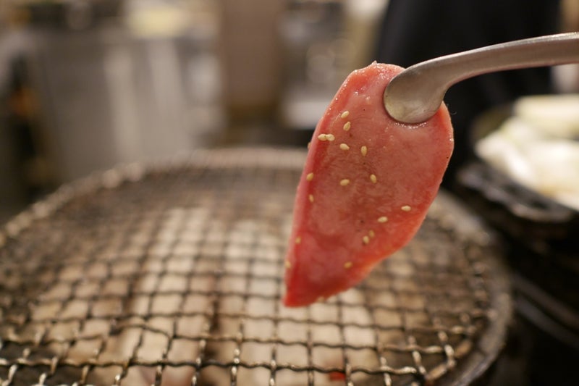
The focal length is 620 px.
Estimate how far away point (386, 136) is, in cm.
21.1
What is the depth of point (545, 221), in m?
0.271
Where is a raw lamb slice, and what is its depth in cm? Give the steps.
Pixel: (362, 187)
Endpoints: (305, 304), (401, 69)
Size in pixels = sqrt((401 - 305)^2 + (304 - 69)^2) = 254 px
Actual size ≈ 9.0 cm
Depth = focal length * actual size / size in pixels = 620 * 9.0 / 254 = 22.0 cm
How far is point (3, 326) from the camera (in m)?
0.257
